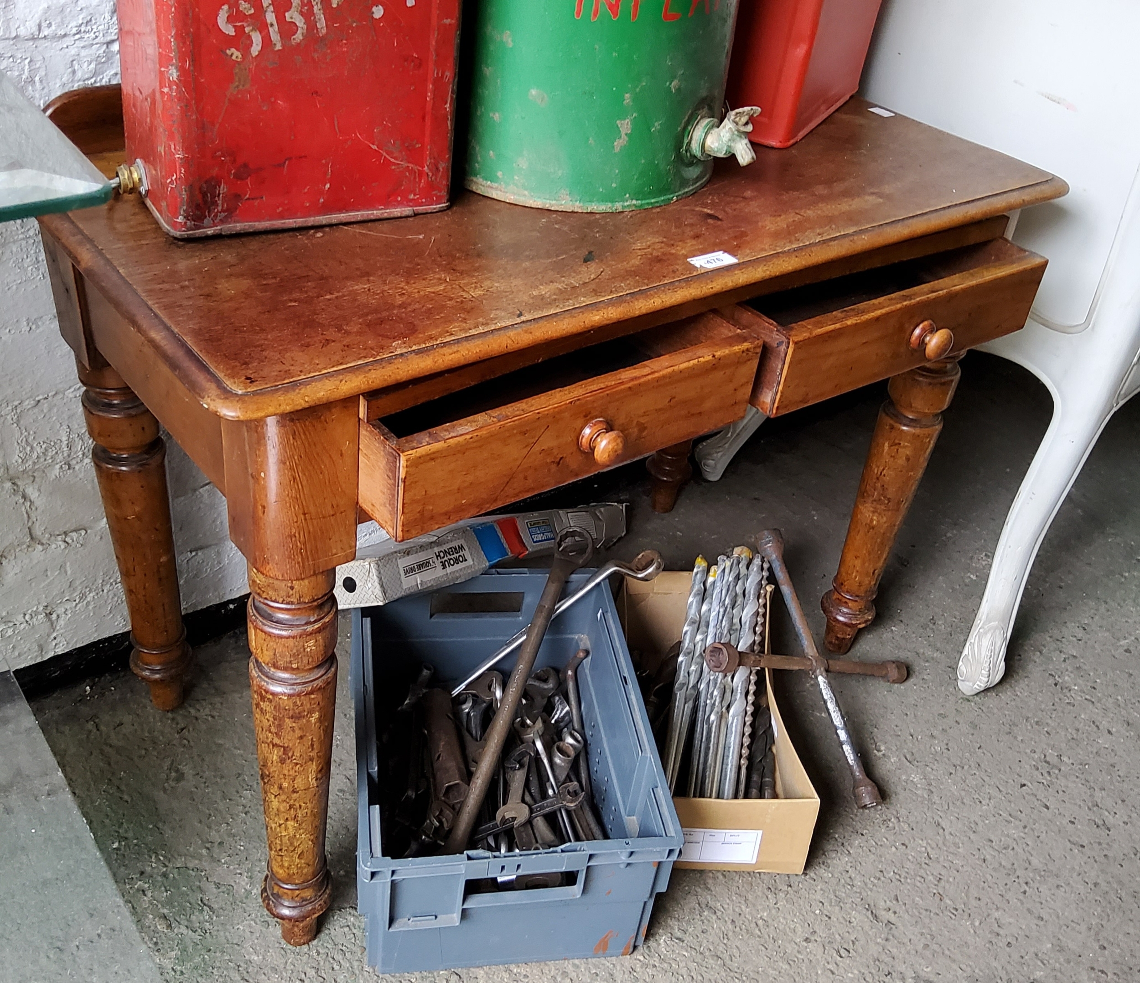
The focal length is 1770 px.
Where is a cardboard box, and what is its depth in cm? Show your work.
Pixel: (725, 818)
Opposite edges: (636, 580), (778, 872)
Size in the image = sqrt((778 - 636)^2 + (872 - 580)^2) = 325 px
Real size: about 44.5 cm
Distance = focal length * real size / size in the image = 1770 * 44.5 / 325 = 242.4 cm
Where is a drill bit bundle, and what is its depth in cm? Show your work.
Pixel: (721, 697)
Opposite edges: (716, 797), (732, 551)
Size in the image = sqrt((732 - 716)^2 + (797 - 551)^2) = 247 px
Real size: about 35.7 cm
Distance = focal length * real size / size in the image = 1770 * 35.7 / 247 = 255.8 cm
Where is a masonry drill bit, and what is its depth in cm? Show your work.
Pixel: (725, 681)
Opposite edges: (709, 797), (739, 546)
Size in the image = sqrt((739 - 709)^2 + (797 - 546)^2) = 253 px
Real size: about 36.3 cm
Distance = focal length * real size / size in the image = 1770 * 36.3 / 253 = 254.0 cm
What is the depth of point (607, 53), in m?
2.022
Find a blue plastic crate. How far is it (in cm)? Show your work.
Pixel: (618, 769)
Opposite edges: (491, 574), (529, 960)
Size in the image = sqrt((529 - 491)^2 + (960 - 574)^2) = 388 px
Real size: about 50.4 cm
Distance = focal length * real size / size in the image = 1770 * 50.4 / 388 = 229.9 cm
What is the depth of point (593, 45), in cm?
201.4
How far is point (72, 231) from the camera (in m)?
1.962
